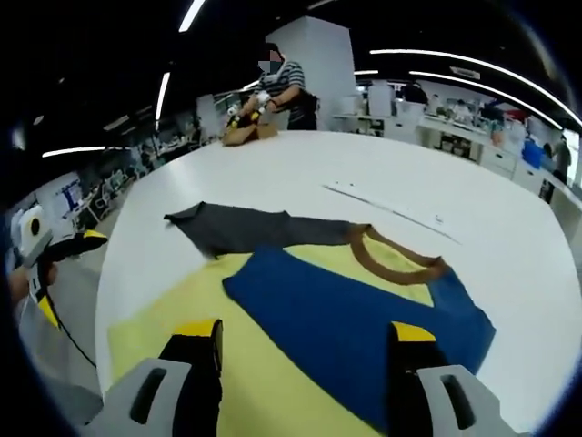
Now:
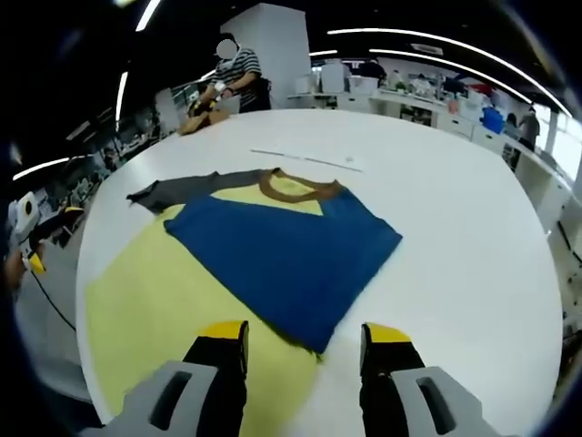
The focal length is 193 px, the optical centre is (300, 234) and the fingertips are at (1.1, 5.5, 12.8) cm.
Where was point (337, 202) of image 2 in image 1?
[443, 287]
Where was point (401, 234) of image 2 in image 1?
[495, 327]
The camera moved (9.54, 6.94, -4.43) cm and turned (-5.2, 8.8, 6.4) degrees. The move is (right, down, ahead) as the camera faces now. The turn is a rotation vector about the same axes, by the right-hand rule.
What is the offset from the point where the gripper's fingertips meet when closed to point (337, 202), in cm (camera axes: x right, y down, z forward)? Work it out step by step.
Same point in image 1: (443, 287)
Lens distortion: too large to triangulate
Estimated depth ≈ 24.6 cm
Right of the camera ≈ 4.9 cm
Down from the camera ≈ -4.1 cm
From the fingertips = (right, down, depth) − fingertips = (4.9, -4.1, 24.6) − (1.1, 5.5, 12.8) = (3.8, -9.6, 11.8) cm
Between the fingers? no
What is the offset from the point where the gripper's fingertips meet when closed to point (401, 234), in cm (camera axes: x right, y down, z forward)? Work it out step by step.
Same point in image 1: (495, 327)
Lens distortion: too large to triangulate
Estimated depth ≈ 20.1 cm
Right of the camera ≈ 11.6 cm
Down from the camera ≈ 0.0 cm
From the fingertips = (right, down, depth) − fingertips = (11.6, 0.0, 20.1) − (1.1, 5.5, 12.8) = (10.5, -5.5, 7.3) cm
Between the fingers? no
